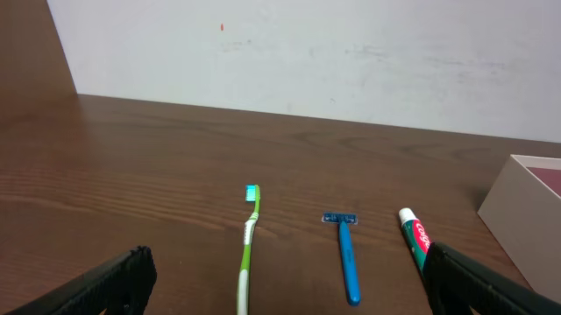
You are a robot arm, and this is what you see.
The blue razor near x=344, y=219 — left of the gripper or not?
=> No.
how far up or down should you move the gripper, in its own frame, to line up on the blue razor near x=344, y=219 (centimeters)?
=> Down 15 centimeters.
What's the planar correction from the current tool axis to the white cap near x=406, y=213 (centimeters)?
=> Right 15 centimeters; down 14 centimeters.
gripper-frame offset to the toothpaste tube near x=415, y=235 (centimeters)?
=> Right 15 centimeters; down 14 centimeters; forward 17 centimeters.
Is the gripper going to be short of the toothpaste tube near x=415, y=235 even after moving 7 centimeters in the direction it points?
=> Yes.
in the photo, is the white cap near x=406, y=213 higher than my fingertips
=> Yes.
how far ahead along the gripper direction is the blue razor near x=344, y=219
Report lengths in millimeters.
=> About 206 millimeters.
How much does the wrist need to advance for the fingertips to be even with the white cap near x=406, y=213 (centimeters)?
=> About 20 centimeters.
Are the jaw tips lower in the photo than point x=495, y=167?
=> Yes.
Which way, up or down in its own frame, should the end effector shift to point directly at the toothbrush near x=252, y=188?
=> Down.
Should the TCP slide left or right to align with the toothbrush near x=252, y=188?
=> Left.
